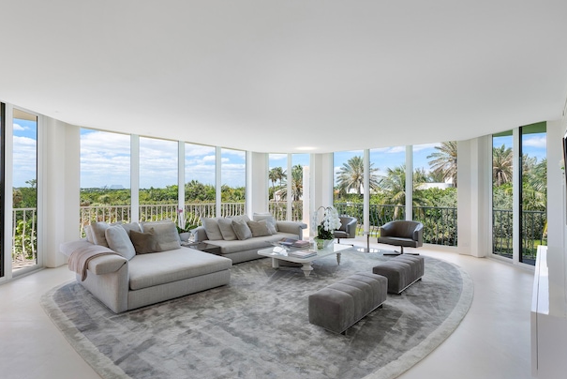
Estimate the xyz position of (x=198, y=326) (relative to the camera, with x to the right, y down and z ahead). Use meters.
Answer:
(-0.82, 1.32, 2.83)

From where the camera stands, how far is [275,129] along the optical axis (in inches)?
214

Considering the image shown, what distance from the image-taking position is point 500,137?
5.89 m

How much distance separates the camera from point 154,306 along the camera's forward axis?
131 inches

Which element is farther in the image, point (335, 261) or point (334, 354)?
point (335, 261)

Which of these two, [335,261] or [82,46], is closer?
[82,46]

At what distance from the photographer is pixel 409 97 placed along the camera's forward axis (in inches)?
140

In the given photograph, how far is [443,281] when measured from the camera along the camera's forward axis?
433cm

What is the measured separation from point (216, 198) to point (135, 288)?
4654mm

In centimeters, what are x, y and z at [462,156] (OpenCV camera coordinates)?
(386, -72, 645)

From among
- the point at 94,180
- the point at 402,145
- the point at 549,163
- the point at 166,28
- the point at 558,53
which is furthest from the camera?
the point at 402,145

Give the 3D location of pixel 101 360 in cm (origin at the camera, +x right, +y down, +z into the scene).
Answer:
(-139, 131, 223)

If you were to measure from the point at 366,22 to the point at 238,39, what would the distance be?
93 cm

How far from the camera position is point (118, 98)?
3617mm

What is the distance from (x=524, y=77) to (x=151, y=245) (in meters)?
4.87

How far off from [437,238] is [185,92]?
651cm

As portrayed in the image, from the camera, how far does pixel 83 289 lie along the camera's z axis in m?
3.79

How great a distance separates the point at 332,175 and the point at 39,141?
6.76 m

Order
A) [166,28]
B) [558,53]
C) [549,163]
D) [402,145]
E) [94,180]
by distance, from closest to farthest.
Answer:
1. [166,28]
2. [558,53]
3. [549,163]
4. [94,180]
5. [402,145]

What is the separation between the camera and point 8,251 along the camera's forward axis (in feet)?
13.6

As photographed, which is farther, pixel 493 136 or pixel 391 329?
pixel 493 136

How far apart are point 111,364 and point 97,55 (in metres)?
2.48

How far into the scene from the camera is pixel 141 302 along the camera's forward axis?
10.6 feet
